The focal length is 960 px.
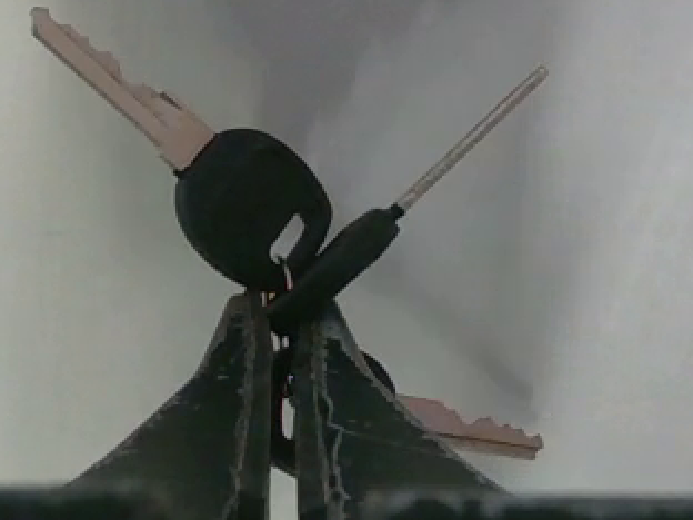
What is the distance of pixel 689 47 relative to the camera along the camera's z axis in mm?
152

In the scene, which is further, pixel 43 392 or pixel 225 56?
pixel 43 392

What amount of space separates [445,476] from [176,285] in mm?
98

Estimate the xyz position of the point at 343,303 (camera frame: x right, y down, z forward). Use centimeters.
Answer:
(-0.1, 0.8, 17.2)

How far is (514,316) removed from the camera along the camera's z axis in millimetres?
172

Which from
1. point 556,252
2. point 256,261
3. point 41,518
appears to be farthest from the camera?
point 556,252

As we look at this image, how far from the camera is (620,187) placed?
0.16m

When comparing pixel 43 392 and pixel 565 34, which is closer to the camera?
pixel 565 34

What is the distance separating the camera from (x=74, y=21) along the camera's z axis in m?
0.15

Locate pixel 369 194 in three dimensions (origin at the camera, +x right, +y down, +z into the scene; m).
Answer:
(0.004, -0.011, 0.163)

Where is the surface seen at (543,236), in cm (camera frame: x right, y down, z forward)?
(3.3, -0.4, 16.6)

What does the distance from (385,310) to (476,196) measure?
2.6 centimetres

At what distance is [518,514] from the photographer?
1.38 inches

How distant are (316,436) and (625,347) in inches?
3.84

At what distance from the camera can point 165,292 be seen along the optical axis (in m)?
0.17

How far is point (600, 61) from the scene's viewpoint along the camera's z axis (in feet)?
0.50

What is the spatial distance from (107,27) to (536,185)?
0.247 feet

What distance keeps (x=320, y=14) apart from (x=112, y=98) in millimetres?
36

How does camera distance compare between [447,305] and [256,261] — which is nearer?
[256,261]

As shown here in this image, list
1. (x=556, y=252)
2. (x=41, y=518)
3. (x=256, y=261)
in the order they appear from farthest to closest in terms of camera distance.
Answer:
(x=556, y=252) > (x=256, y=261) > (x=41, y=518)

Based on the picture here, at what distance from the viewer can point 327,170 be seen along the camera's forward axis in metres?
0.16

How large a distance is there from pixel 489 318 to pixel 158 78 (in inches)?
2.79

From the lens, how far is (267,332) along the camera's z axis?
0.411 ft
